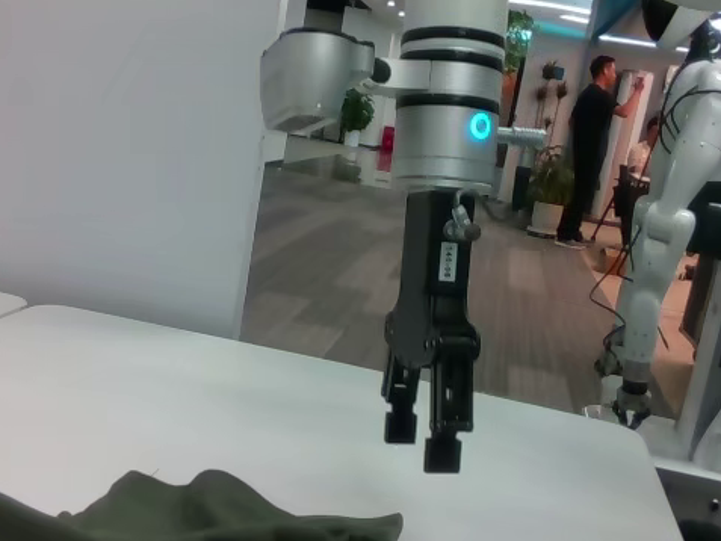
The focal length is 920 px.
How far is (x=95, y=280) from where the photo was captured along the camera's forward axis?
0.923 meters

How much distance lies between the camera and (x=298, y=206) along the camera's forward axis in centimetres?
548.0

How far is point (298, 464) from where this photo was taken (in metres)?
0.617

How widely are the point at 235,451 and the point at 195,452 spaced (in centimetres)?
2.7

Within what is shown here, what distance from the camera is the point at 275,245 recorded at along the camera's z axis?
4.350 meters

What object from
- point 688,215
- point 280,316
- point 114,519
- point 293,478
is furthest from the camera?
point 280,316

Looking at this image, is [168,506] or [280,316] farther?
[280,316]

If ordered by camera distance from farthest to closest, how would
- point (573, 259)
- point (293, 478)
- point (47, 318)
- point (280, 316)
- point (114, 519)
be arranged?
point (573, 259) → point (280, 316) → point (47, 318) → point (293, 478) → point (114, 519)

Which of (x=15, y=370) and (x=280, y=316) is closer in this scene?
(x=15, y=370)

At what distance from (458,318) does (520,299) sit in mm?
3476

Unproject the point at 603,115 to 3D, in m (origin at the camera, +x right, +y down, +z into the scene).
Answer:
(1.349, -0.861, 5.181)

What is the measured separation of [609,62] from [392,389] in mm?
4900

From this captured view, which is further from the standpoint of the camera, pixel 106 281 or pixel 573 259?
pixel 573 259

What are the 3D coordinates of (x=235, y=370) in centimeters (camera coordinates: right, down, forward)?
(-10.7, 8.6, 78.4)

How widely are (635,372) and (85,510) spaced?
1.612 meters

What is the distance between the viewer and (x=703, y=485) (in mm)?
1980

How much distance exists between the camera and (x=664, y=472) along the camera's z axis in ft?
6.528

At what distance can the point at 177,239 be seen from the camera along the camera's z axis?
901 mm

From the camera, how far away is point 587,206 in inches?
210.61

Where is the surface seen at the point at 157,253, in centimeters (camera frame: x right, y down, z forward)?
(-20.0, -1.7, 90.8)

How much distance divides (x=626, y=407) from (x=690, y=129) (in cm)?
58.4

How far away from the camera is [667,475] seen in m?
1.990

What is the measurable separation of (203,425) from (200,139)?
32.8 centimetres
